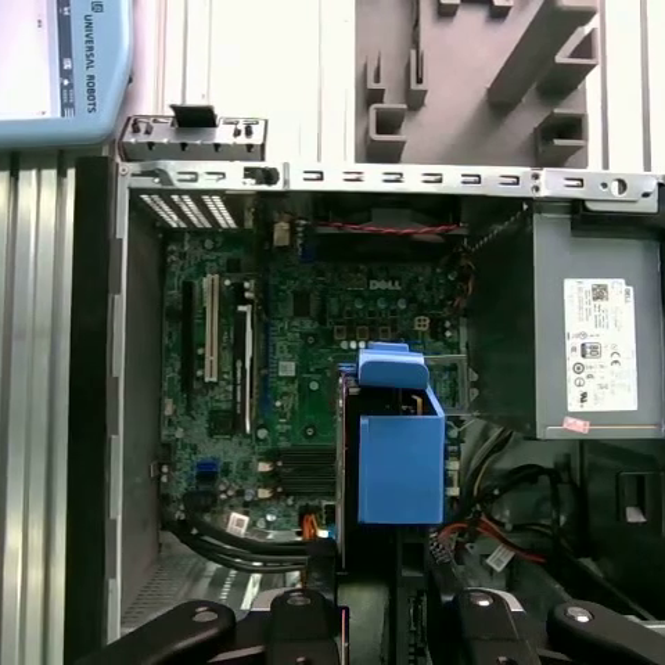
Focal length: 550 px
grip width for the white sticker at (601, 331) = 1.6 inches
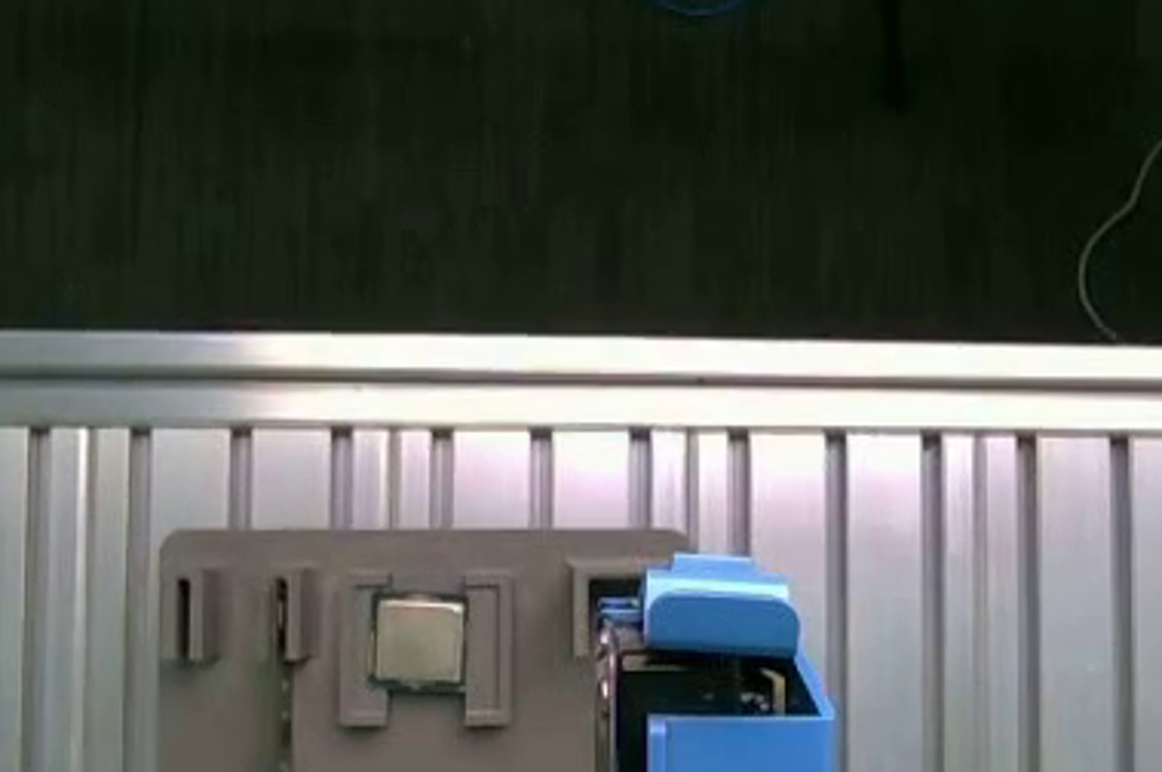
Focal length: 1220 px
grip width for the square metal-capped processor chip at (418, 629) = 1.4 inches
